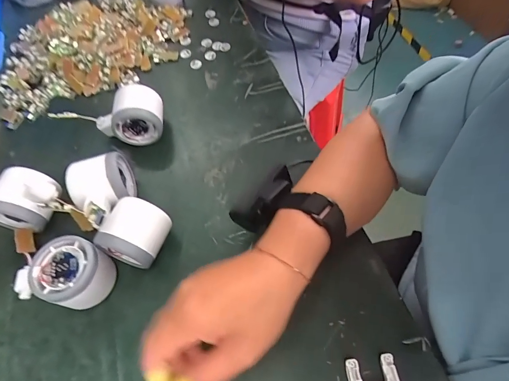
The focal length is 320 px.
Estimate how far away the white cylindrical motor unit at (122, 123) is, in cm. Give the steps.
Edges: (50, 113), (146, 145)
Real size ≈ 12.7 cm
Size in pixels = √((146 − 50)² + (145 − 113)²) = 101 px
Distance from the camera = focal length × real size / size in pixels = 320 × 12.7 / 101 = 40.2 cm
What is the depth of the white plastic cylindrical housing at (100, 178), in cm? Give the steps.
Edges: (68, 194), (134, 175)
Real size ≈ 7.6 cm
Size in pixels = √((134 − 68)² + (194 − 175)²) = 69 px
Distance from the camera = focal length × real size / size in pixels = 320 × 7.6 / 69 = 35.2 cm
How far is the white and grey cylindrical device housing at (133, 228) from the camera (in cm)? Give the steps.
Edges: (148, 201), (118, 259)
Real size ≈ 6.6 cm
Size in pixels = √((148 − 118)² + (259 − 201)²) = 65 px
Distance from the camera = focal length × real size / size in pixels = 320 × 6.6 / 65 = 32.5 cm
